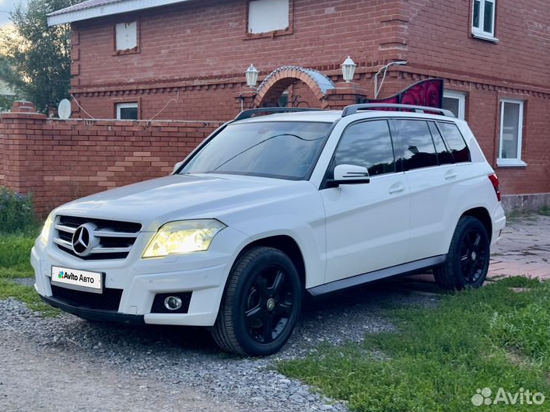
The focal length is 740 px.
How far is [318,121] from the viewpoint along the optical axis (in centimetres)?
612

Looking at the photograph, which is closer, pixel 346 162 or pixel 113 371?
pixel 113 371

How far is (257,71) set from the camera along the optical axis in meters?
14.4

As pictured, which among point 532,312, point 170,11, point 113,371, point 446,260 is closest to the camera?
point 113,371

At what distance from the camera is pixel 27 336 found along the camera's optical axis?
564 centimetres

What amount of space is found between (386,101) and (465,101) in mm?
3702

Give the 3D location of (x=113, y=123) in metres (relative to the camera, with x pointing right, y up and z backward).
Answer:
(-2.49, 1.27, -11.38)

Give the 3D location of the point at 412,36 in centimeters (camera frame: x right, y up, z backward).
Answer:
(247, 306, -1328)

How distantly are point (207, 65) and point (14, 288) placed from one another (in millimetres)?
10150

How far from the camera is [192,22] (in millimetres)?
16658

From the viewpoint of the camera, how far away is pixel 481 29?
49.6ft

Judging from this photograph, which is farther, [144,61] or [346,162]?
[144,61]

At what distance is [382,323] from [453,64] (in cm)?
939

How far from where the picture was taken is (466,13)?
14502 millimetres

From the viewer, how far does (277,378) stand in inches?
182

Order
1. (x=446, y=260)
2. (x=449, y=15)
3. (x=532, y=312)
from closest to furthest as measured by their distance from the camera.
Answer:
(x=532, y=312) < (x=446, y=260) < (x=449, y=15)

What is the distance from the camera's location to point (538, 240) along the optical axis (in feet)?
37.6

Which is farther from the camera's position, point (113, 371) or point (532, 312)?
point (532, 312)

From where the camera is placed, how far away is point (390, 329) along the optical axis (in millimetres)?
5895

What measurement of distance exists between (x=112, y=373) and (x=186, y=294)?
0.70 meters

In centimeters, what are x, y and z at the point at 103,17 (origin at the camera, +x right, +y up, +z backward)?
(-431, 473, -1850)

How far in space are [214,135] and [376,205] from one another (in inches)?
69.4

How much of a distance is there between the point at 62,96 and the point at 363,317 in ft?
84.6
